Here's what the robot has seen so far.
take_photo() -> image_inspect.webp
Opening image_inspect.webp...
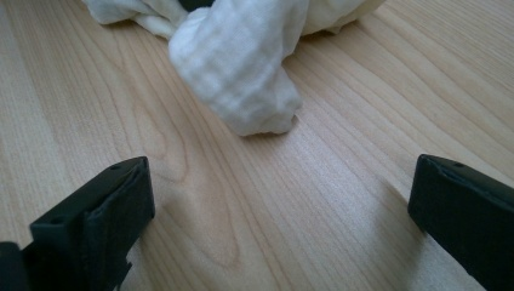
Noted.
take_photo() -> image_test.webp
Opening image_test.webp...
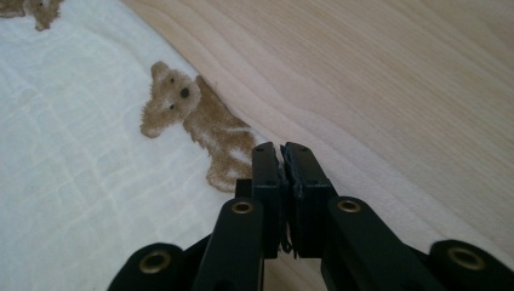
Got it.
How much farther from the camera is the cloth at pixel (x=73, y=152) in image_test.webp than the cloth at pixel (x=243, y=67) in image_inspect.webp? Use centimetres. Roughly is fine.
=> 5 centimeters
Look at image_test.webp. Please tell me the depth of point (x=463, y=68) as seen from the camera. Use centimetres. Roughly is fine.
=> 14 centimeters
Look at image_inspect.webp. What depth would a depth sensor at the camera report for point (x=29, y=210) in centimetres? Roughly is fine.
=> 10 centimeters
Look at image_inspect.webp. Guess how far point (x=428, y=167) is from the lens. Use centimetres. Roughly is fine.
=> 8 centimeters
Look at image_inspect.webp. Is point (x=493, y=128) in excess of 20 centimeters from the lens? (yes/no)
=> No
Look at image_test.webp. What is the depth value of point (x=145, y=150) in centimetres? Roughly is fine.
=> 13 centimeters
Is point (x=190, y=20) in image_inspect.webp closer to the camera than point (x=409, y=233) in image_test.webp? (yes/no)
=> Yes
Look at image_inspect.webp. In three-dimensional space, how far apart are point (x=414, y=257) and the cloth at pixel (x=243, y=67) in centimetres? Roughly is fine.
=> 8 centimeters
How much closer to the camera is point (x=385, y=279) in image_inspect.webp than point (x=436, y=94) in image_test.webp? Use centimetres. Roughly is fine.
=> 5 centimeters
